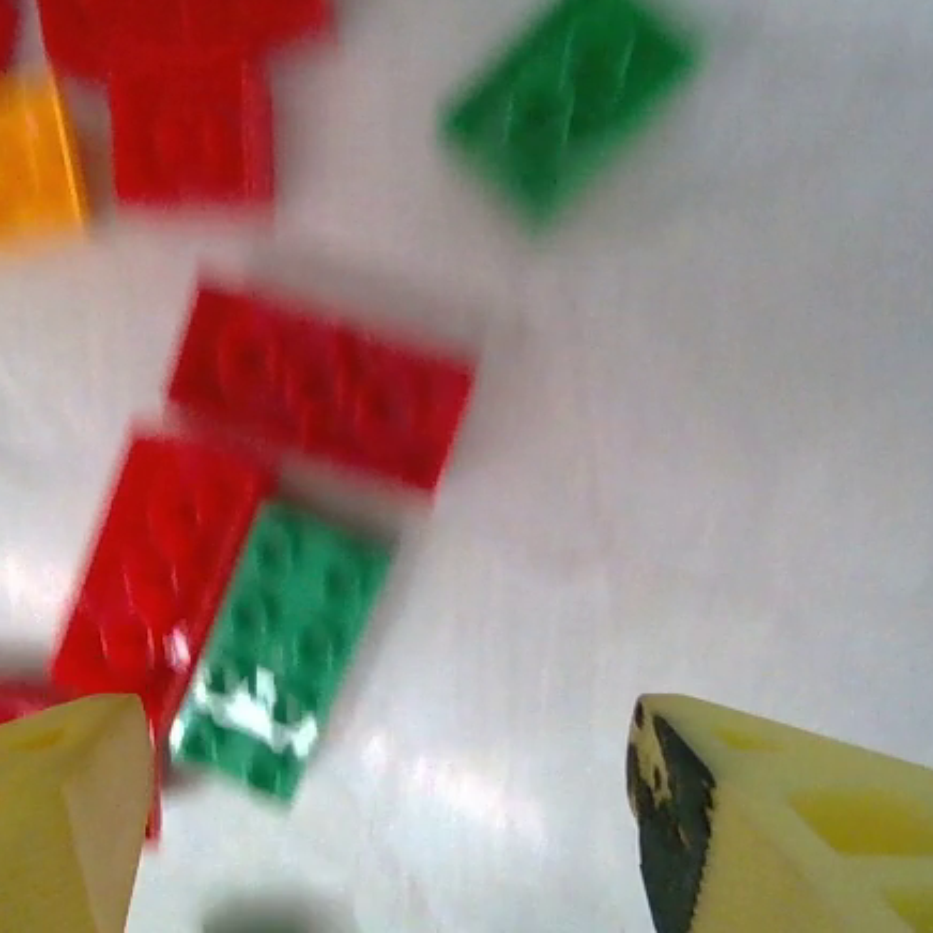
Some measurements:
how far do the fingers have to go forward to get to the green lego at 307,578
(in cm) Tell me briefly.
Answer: 8.7 cm or so.
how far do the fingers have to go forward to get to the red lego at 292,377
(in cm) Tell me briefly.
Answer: 10.1 cm or so.
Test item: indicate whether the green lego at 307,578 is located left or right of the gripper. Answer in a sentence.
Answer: The answer is left.
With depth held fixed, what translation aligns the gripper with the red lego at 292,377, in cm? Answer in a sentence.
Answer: That's 2.0 cm left and 0.0 cm up.
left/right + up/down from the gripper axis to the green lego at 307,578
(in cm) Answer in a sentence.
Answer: Move 1.7 cm left and 4.3 cm down.
